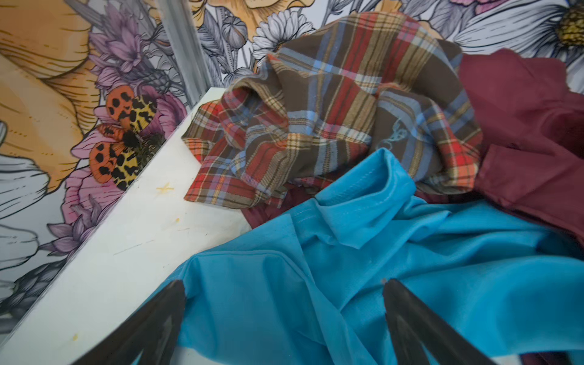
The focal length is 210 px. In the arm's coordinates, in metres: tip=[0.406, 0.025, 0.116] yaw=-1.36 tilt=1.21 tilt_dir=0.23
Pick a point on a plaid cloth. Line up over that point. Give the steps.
Plaid cloth: at (331, 110)
Where the gripper would land: (286, 324)
Error right in the image ≈ 0.044 m
Error up in the image ≈ 0.140 m
Image right, in the arm's axes = (cos(yaw), sin(yaw)) = (cos(-1.36), sin(-1.36)) = (0.209, -0.978)
Image up, in the arm's axes = (-sin(yaw), cos(yaw)) = (0.978, 0.209)
Move = error right * image right + error up * image up = 0.044 * (0.209, -0.978) + 0.140 * (0.978, 0.209) = (0.146, -0.014) m
New position = tip + move = (0.406, 0.025) + (0.146, -0.014) = (0.552, 0.011) m
Distance to move = sqrt(0.146^2 + (-0.014)^2) = 0.147 m
Lined up already (within 0.02 m)? 0.147 >= 0.02, so no
